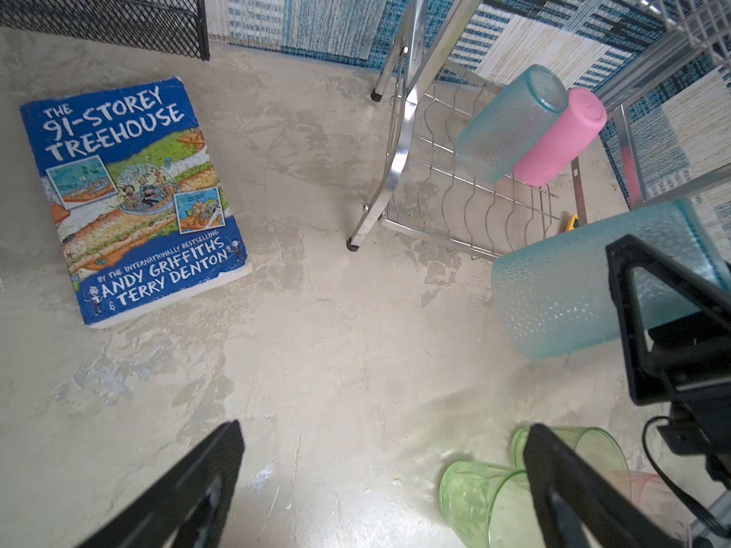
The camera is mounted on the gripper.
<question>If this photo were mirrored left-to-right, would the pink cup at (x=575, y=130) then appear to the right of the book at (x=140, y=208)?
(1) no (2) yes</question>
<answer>1</answer>
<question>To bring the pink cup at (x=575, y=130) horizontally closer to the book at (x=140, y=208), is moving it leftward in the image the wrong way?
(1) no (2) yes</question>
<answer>1</answer>
